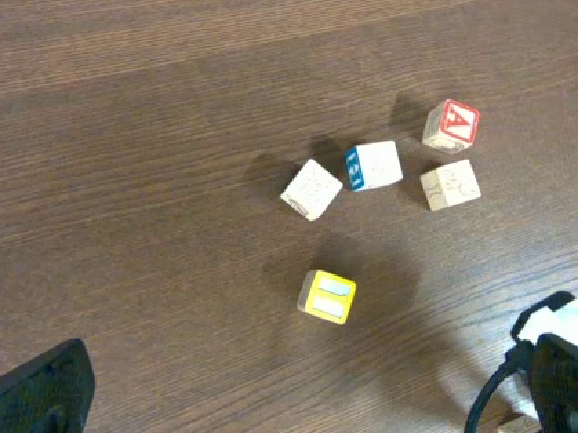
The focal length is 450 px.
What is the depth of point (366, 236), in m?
0.351
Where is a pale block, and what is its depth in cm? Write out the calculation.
Pixel: (311, 190)
Edges: (296, 210), (327, 171)
Size in pixels = sqrt((327 - 296)^2 + (210 - 171)^2) = 50 px
Physical size: about 3.5 cm
Distance from the camera = focal length * physical size / size in pixels = 450 * 3.5 / 50 = 31.5 cm
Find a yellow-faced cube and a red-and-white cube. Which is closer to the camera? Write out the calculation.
Yellow-faced cube: pixel (327, 293), depth: about 30.7 cm
Red-and-white cube: pixel (453, 119), depth: about 35.1 cm
Compare the depths: 30.7 < 35.1
Answer: yellow-faced cube
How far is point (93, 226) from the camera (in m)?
0.308
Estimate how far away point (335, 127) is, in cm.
36.1
